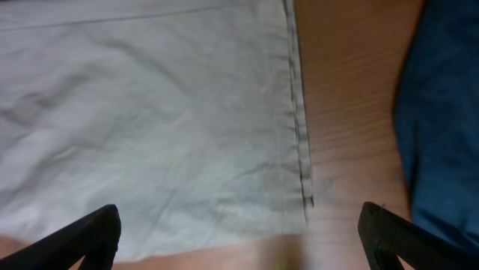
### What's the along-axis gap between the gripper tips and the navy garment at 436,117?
I'd say 10.7 cm.

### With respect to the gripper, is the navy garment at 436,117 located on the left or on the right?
The navy garment at 436,117? right.

